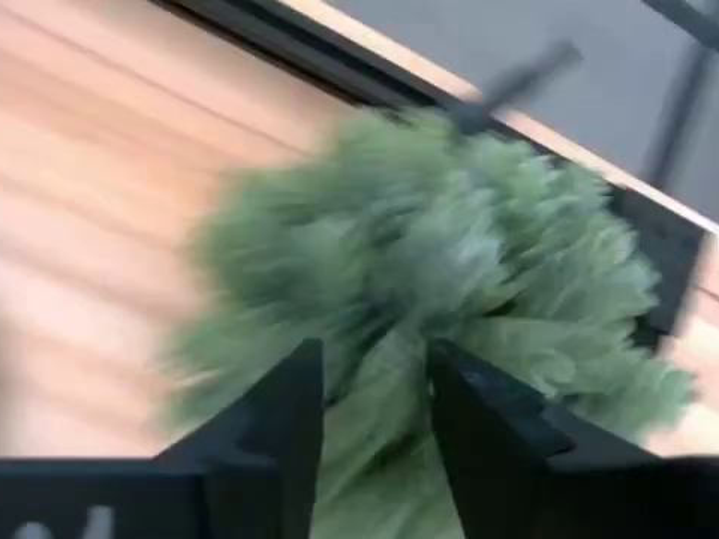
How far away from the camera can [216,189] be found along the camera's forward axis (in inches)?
9.08

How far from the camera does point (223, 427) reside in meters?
0.06

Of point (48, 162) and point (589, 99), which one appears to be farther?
point (589, 99)

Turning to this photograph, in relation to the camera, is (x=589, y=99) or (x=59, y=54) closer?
(x=59, y=54)

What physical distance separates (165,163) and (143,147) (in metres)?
0.01

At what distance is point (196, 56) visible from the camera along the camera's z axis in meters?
0.23

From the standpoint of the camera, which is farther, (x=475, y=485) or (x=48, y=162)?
(x=48, y=162)

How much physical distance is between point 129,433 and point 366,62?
21.2 centimetres

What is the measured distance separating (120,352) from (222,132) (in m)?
0.11

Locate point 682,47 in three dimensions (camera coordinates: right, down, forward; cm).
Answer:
(91.1, -62.9, 141.9)

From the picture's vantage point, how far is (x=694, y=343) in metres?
0.30

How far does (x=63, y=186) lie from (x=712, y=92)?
177.0cm

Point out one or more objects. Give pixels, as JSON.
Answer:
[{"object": "foliage", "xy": [489, 285]}]

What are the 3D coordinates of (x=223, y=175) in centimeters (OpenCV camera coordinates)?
(-6.5, -4.5, 23.2)

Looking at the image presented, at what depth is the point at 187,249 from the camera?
0.739 feet

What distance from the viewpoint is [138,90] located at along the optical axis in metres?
0.22

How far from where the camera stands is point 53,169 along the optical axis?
209 mm

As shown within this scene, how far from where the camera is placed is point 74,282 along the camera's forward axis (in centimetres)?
20.9
